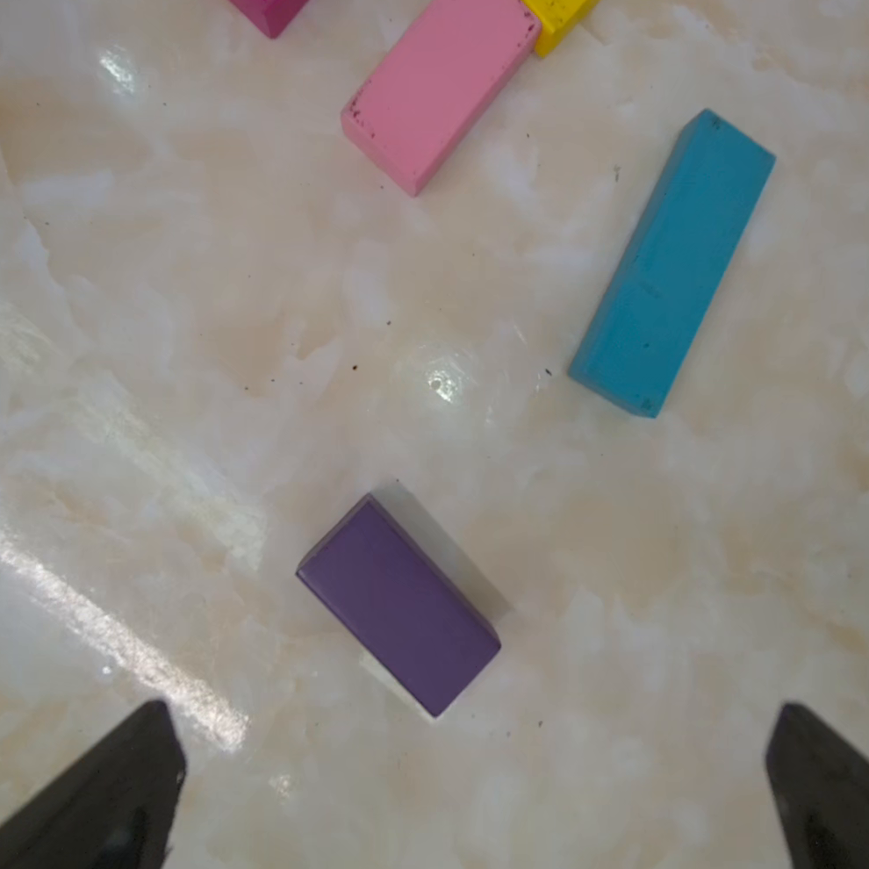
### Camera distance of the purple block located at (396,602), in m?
Its depth is about 0.179 meters.

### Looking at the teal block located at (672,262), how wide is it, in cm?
I'd estimate 3.3 centimeters.

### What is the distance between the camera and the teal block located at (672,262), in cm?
19.1 centimeters, roughly.

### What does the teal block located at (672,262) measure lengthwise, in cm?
It comes to about 9.4 centimeters.

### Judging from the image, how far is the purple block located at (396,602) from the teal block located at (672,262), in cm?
I get 13.3 centimeters.

